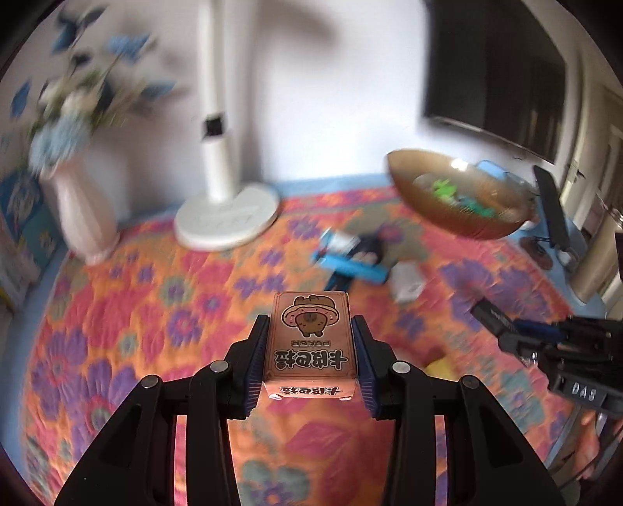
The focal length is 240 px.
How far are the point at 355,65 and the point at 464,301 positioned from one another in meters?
0.424

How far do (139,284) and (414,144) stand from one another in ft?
1.926

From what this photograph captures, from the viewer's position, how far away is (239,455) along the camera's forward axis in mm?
117

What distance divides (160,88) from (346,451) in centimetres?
47.4

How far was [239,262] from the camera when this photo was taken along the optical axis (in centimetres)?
26.1

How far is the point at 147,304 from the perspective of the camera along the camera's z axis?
0.208 metres

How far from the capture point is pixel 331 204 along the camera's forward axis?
0.358 metres

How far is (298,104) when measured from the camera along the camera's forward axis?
14.02 inches

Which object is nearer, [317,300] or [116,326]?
[317,300]

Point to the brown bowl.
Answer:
(448, 202)

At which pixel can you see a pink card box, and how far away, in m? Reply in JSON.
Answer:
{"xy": [310, 338], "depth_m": 0.101}

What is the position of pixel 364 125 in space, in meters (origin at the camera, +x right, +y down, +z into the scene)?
(0.111, -0.269, 0.414)

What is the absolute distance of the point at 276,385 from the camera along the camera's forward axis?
0.308ft

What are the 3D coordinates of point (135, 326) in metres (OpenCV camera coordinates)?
(-0.172, 0.066, 0.186)

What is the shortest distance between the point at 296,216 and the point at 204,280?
6.13 inches

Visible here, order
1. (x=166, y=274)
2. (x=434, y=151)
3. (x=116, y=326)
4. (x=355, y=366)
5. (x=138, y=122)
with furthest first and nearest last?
(x=434, y=151)
(x=138, y=122)
(x=166, y=274)
(x=116, y=326)
(x=355, y=366)

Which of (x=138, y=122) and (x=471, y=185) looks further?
(x=471, y=185)

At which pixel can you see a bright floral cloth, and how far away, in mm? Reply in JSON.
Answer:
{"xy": [128, 295], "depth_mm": 213}

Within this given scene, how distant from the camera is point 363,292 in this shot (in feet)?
0.763

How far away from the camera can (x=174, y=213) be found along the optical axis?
33.7 cm
